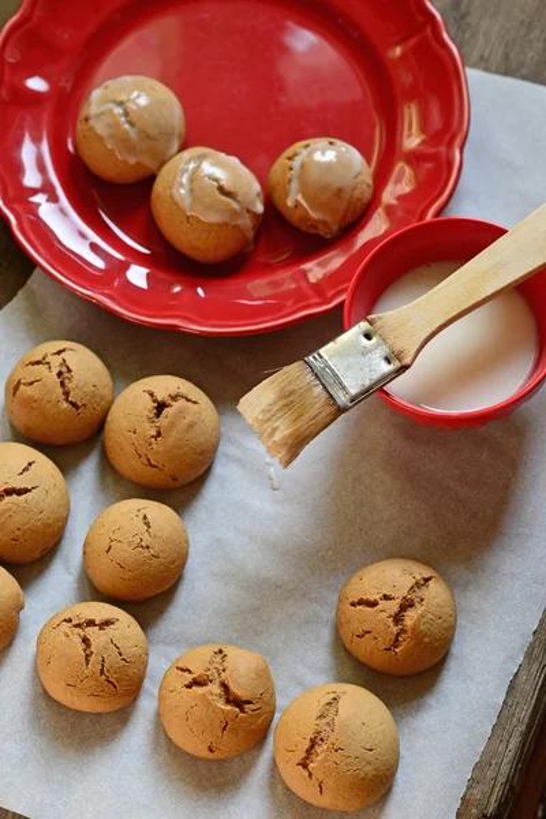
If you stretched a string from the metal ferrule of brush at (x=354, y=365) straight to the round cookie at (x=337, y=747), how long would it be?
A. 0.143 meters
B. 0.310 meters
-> A.
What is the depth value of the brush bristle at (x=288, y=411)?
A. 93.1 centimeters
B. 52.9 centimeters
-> B.
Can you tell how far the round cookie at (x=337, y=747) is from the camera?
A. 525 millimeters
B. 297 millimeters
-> A.
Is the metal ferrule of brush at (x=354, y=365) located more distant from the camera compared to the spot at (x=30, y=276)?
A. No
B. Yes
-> A.
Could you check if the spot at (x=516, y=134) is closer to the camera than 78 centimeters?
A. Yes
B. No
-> A.
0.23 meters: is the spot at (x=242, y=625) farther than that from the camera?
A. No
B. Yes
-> B.
